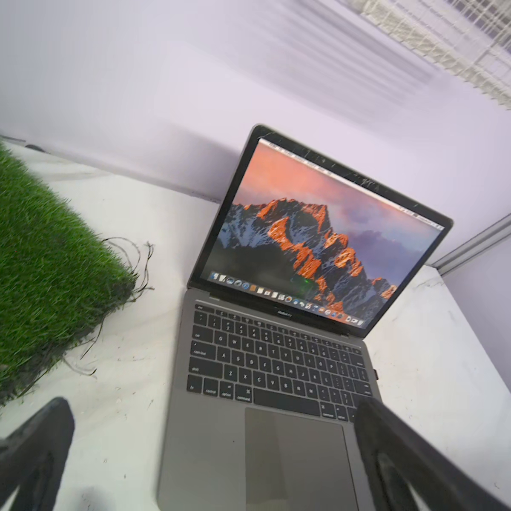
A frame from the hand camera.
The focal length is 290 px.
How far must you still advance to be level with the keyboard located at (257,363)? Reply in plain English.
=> Projected onto the approach axis, the distance from the fingertips to the keyboard located at (257,363) comes to 7.8 in.
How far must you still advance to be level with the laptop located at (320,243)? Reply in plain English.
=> Projected onto the approach axis, the distance from the fingertips to the laptop located at (320,243) comes to 10.7 in.
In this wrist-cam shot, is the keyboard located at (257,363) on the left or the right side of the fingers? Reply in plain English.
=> The keyboard located at (257,363) lies to the gripper's right.
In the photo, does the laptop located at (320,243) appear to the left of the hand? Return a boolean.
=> False
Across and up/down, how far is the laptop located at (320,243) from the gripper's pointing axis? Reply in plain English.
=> The alignment correction needed for the laptop located at (320,243) in the tool frame is 5.2 in right and 2.8 in down.
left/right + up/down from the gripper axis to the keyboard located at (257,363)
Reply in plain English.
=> In the gripper's own frame, pointing the fingers straight at the keyboard located at (257,363) calls for a shift of 1.9 in right and 7.4 in down.
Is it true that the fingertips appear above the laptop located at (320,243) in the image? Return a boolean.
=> False.
